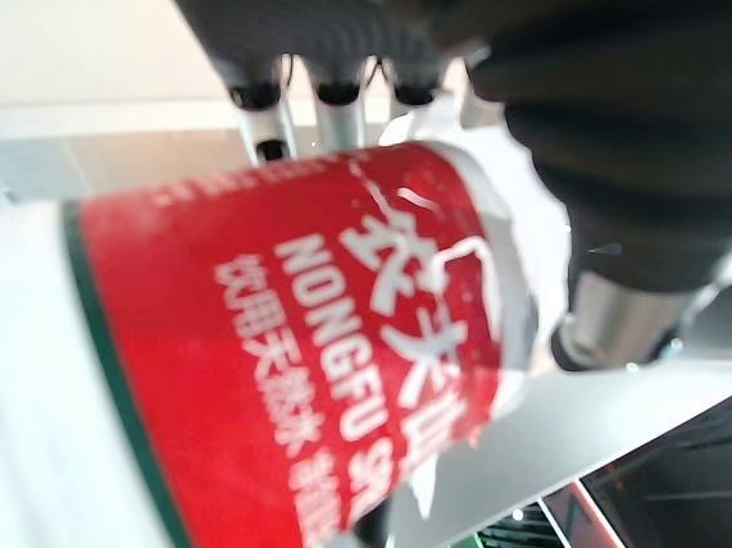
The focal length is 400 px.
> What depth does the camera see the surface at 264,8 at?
The range from the camera to the surface at 264,8 is 6.7 centimetres.
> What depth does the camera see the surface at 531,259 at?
The range from the camera to the surface at 531,259 is 8.5 centimetres.
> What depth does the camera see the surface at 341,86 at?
The range from the camera to the surface at 341,86 is 11.4 centimetres.
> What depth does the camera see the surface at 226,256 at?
The range from the camera to the surface at 226,256 is 6.7 centimetres.
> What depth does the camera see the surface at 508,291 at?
The range from the camera to the surface at 508,291 is 8.2 centimetres.
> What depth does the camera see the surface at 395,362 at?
The range from the camera to the surface at 395,362 is 7.0 centimetres.
